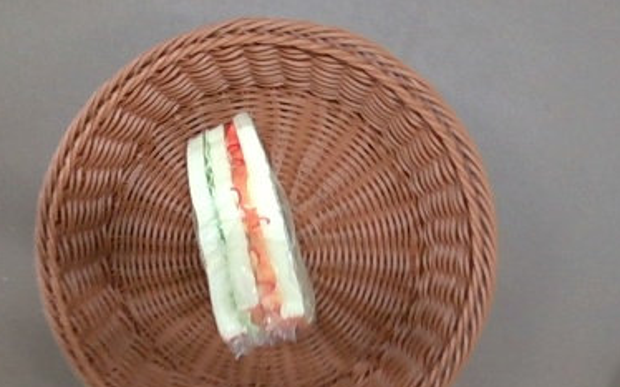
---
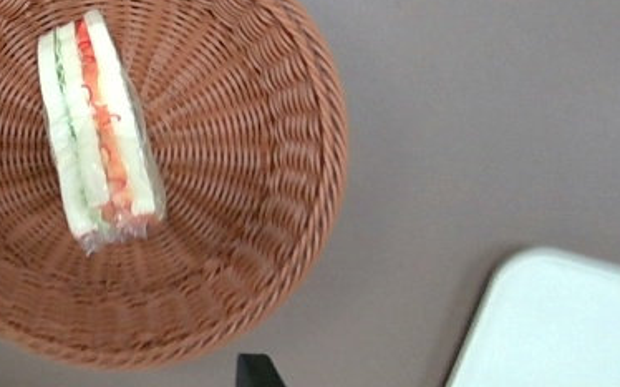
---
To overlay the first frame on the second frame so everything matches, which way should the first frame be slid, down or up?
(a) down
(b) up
b
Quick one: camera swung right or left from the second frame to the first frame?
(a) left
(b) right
a
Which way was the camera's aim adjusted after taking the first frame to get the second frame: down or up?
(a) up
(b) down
b
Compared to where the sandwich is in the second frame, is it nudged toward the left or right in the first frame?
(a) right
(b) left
a
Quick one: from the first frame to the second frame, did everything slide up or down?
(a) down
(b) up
b
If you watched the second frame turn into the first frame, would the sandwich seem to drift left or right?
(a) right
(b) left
a
